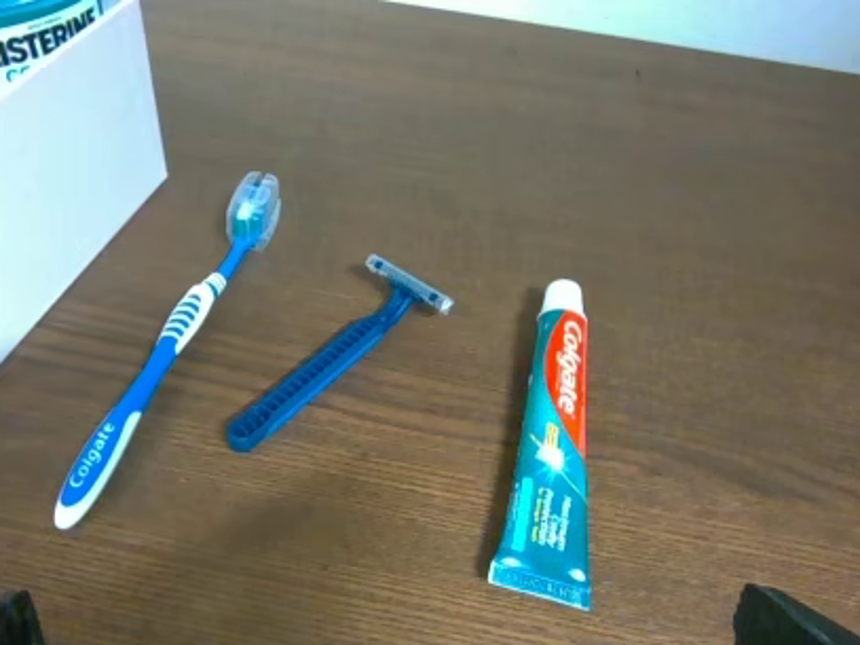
Left/right direction to push the toothpaste tube at (539, 567) to the blue toothbrush at (254, 210): left.
The toothpaste tube at (539, 567) sits, compared with the blue razor at (258, 421), to the right in the photo.
For the blue razor at (258, 421) versus the blue toothbrush at (254, 210) in the camera frame, the vertical direction is down.
The way the blue toothbrush at (254, 210) must go, vertically in the frame, to land at the toothpaste tube at (539, 567) is down.
